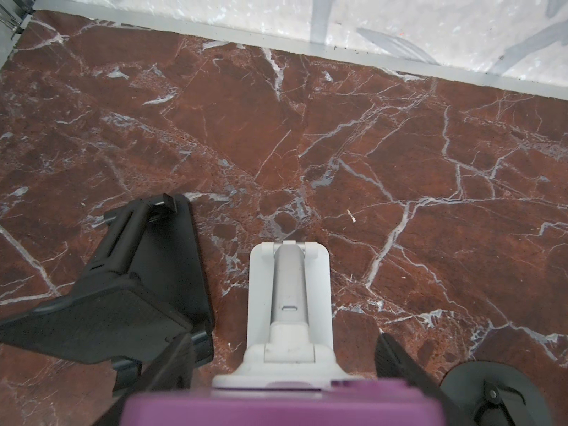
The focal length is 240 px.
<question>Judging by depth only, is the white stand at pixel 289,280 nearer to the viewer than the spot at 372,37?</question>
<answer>Yes</answer>
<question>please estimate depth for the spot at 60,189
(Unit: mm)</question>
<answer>226</answer>
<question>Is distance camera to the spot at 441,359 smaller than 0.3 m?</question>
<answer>Yes</answer>
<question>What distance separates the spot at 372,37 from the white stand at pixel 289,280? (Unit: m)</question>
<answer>0.266</answer>
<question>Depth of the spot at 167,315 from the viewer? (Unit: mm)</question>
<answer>134</answer>
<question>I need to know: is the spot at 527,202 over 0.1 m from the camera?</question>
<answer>Yes</answer>
